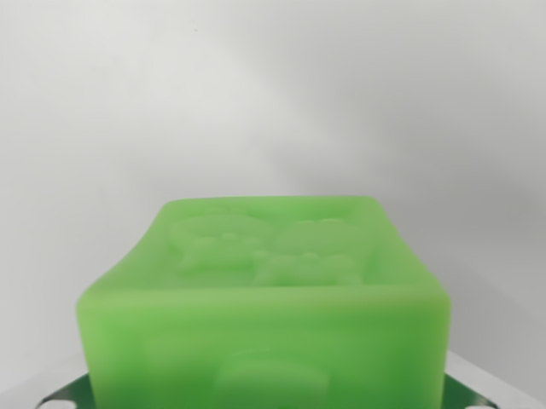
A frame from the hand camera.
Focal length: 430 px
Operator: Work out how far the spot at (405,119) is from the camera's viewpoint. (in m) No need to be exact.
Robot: Approximately 0.20 m.
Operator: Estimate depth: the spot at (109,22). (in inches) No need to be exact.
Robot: I'd estimate 7 in.
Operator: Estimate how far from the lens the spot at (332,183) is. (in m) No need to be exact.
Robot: Roughly 0.21 m from the viewpoint.
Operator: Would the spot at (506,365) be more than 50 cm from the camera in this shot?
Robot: no
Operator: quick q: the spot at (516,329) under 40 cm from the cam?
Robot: yes
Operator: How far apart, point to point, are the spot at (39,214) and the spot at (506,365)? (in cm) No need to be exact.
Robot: Roughly 26 cm in a straight line.
